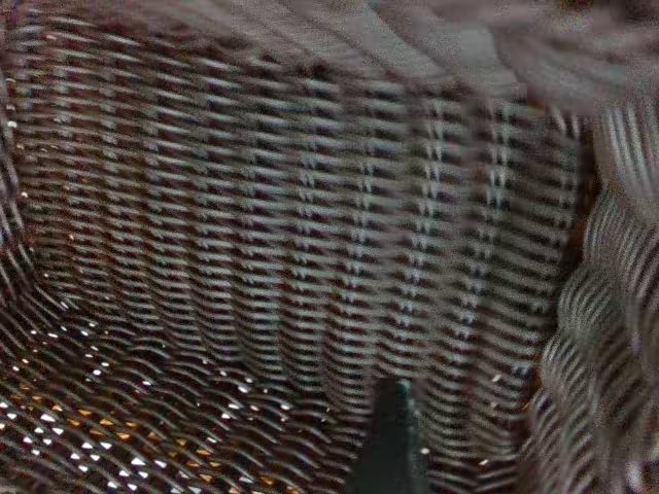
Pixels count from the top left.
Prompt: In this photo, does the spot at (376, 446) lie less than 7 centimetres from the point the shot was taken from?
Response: nope

